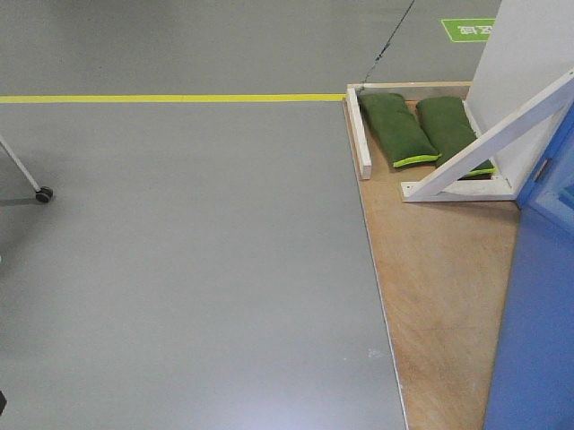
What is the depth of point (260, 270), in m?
1.509
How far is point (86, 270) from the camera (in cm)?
152.8
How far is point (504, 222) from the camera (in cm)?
160.0
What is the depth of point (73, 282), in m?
1.502
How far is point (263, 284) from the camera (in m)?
1.475
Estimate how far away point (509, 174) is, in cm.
166.0
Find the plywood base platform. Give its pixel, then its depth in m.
(443, 270), 1.492 m
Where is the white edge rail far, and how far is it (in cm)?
(458, 89), 205.1 cm
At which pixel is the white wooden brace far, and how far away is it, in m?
(448, 188), 1.666 m
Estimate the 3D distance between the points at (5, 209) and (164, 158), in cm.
62.9
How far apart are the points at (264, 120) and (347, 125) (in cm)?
38.0
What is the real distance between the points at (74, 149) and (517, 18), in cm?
184.9
